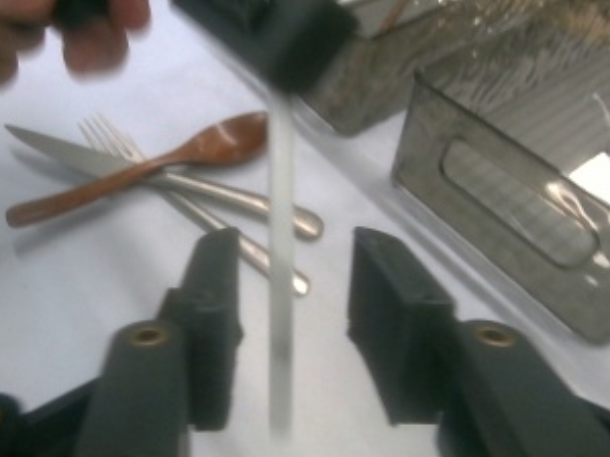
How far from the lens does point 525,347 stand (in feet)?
0.23

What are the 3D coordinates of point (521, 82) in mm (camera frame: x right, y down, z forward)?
(154, -105, 338)

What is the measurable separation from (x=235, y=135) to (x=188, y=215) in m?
0.06

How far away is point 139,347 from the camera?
6.3 cm

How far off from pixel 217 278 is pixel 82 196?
0.22m

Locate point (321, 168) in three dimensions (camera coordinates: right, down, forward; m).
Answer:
(0.010, -0.040, 0.302)

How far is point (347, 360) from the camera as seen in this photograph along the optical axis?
0.745ft

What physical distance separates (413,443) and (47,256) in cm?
22.4

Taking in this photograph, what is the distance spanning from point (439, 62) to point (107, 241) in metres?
0.22

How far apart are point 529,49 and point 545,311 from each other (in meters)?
0.17

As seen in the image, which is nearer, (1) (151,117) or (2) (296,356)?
(2) (296,356)

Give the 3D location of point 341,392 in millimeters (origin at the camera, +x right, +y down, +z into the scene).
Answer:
(17, 80, 217)

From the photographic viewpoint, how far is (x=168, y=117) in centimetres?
32.7

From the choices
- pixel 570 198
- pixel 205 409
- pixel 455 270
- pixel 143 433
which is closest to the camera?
pixel 143 433

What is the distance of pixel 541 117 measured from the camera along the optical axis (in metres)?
0.34

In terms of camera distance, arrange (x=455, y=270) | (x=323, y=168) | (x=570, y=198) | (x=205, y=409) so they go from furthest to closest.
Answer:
(x=323, y=168), (x=455, y=270), (x=570, y=198), (x=205, y=409)

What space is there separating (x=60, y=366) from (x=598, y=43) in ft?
1.49

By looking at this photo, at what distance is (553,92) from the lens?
353 mm

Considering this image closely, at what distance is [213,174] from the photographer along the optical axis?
29.4cm

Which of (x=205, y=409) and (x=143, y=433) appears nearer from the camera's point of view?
(x=143, y=433)

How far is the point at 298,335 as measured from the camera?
0.23 m

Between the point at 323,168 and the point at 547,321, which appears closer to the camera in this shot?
the point at 547,321

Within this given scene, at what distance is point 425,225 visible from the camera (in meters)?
0.28
